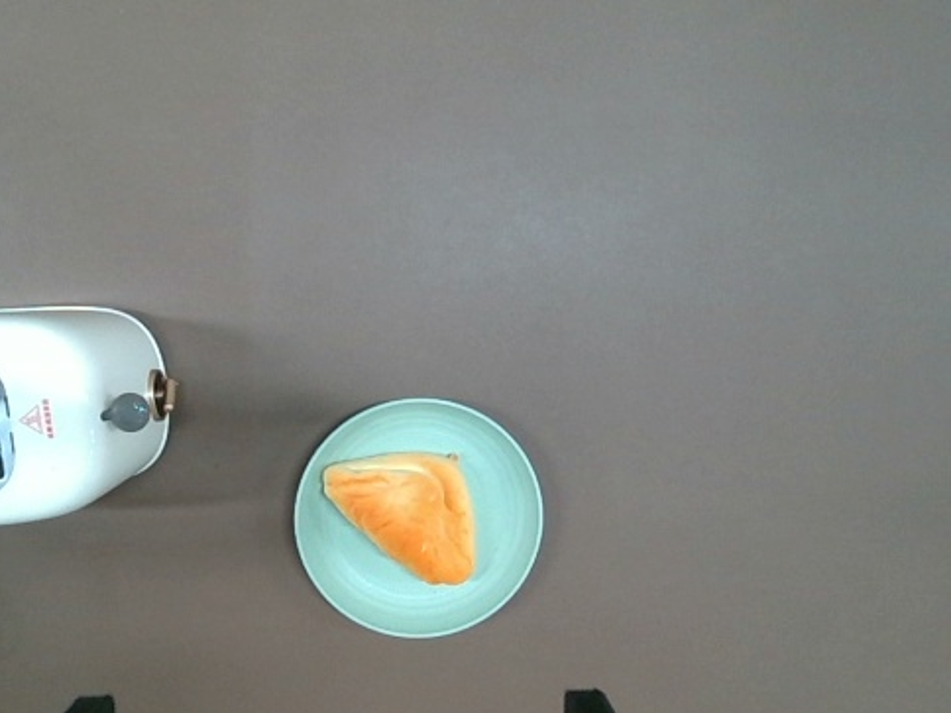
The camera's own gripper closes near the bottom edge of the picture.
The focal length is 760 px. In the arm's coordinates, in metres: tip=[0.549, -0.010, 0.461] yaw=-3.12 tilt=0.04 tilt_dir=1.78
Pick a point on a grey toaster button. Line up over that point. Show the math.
Grey toaster button: pixel (126, 415)
Going straight down, the gripper lands at: (382, 397)
Offset right in the picture: about -0.155 m
Offset up in the picture: about 0.012 m, after correcting for the viewing angle (in raw pixels, the point is below the landing spot)
Picture right, in the arm's axes = (cos(yaw), sin(yaw)) = (cos(-3.12), sin(-3.12)) = (-1.000, -0.022)
Picture up, in the arm's axes = (-sin(yaw), cos(yaw)) = (0.022, -1.000)
Move = offset right * picture right + offset up * picture up = -0.155 * (-1.000, -0.022) + 0.012 * (0.022, -1.000) = (0.155, -0.009) m
Goal = tip + move = (0.549, -0.010) + (0.155, -0.009) = (0.704, -0.019) m
Length of the move = sqrt(0.155^2 + (-0.009)^2) = 0.155 m
Lined up before the move (within 0.02 m)? 0.155 >= 0.02, so no
